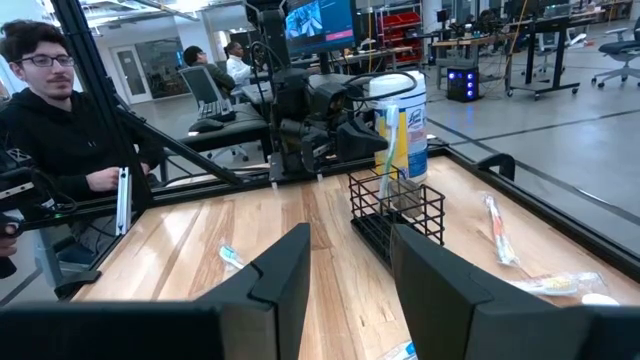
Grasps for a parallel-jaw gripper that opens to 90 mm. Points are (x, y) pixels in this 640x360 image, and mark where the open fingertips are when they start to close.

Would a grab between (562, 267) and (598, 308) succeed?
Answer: Yes

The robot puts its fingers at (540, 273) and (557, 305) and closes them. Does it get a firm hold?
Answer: Yes

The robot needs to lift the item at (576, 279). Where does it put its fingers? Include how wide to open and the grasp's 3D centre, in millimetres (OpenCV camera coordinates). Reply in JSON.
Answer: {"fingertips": [[549, 270], [585, 307]], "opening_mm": 59, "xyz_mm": [275, 118, 360]}

